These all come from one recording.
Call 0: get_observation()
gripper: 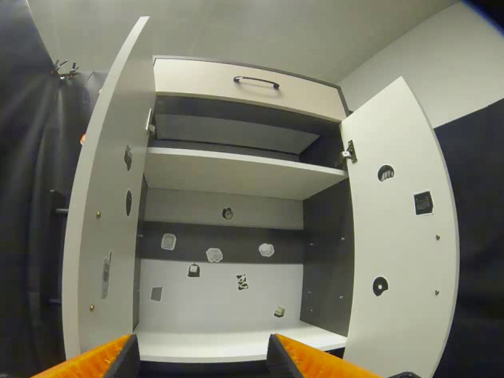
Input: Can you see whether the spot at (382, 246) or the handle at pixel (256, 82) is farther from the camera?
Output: the handle at pixel (256, 82)
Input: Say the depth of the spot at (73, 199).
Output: 15.7 centimeters
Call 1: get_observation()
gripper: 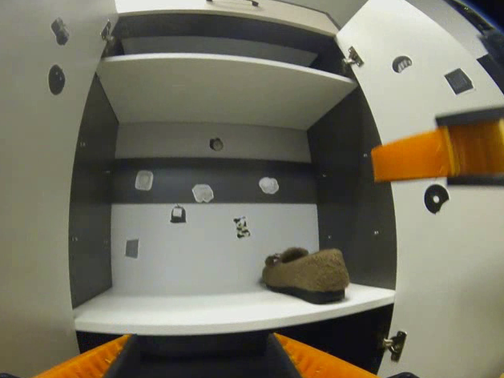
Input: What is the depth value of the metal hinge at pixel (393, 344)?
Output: 27.7 centimeters
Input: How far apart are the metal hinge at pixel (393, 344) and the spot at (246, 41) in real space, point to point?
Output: 70.5 centimeters
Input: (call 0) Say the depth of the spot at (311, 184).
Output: 65.7 centimeters
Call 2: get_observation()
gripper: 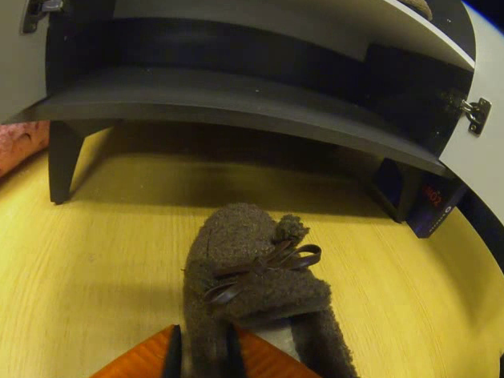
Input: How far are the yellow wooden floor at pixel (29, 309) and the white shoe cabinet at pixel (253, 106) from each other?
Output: 25.9 centimeters
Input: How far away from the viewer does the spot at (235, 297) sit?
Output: 13.5 centimeters
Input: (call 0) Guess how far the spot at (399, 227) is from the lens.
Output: 40.2 centimeters
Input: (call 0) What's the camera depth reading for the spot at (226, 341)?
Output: 46.3 centimeters
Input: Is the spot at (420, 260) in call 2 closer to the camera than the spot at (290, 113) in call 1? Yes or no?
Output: yes
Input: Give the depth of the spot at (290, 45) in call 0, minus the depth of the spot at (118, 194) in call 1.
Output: 121.6 centimeters
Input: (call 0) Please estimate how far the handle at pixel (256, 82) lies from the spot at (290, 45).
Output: 152.9 centimeters
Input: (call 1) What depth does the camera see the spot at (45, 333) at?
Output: 13.2 centimeters
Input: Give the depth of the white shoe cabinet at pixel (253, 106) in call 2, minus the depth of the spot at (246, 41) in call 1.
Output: -28.1 centimeters
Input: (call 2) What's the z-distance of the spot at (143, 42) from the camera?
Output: 34.7 centimeters
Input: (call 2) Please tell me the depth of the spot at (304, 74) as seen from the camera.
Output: 45.6 centimeters
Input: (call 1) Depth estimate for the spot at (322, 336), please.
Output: 48.3 centimeters
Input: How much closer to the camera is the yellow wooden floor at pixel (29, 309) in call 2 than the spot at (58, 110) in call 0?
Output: 59.1 centimeters
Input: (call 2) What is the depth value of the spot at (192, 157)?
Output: 33.2 centimeters
